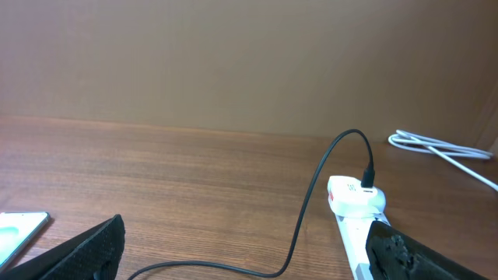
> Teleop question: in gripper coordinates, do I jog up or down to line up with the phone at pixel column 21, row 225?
down
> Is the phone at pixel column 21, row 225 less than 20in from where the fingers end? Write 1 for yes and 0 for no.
1
